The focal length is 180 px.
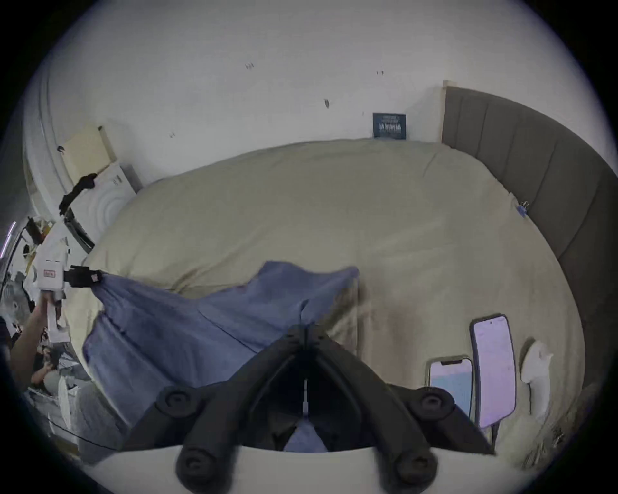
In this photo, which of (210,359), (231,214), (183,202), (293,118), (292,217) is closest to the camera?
(210,359)

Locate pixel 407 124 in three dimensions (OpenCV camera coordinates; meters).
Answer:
(0.511, -0.633, 0.716)

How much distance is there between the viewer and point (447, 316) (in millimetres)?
194

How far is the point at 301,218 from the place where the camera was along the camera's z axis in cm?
37.4

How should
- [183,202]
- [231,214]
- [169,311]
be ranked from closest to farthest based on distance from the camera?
[169,311]
[231,214]
[183,202]

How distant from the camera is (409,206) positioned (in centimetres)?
34.2

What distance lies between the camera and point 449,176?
1.289ft

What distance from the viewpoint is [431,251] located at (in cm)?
26.1

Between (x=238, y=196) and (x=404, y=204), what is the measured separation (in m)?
0.439

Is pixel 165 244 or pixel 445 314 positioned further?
pixel 165 244

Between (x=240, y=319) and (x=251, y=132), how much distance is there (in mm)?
975

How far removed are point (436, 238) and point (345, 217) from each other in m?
0.179

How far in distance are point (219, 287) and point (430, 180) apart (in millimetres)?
545

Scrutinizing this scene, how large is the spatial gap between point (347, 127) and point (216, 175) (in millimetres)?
669

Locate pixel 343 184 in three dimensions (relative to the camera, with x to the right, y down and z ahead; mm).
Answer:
(86, -158, 439)

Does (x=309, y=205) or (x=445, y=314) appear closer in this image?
(x=445, y=314)

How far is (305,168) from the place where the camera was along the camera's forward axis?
55.0cm

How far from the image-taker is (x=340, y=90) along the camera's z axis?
64.8cm

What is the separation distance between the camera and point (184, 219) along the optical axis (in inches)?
18.53

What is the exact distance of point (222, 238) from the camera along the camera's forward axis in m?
0.375

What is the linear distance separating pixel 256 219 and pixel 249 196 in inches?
4.95

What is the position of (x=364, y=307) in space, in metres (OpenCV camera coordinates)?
(0.075, 0.082, 0.232)

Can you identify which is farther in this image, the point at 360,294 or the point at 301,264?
the point at 301,264
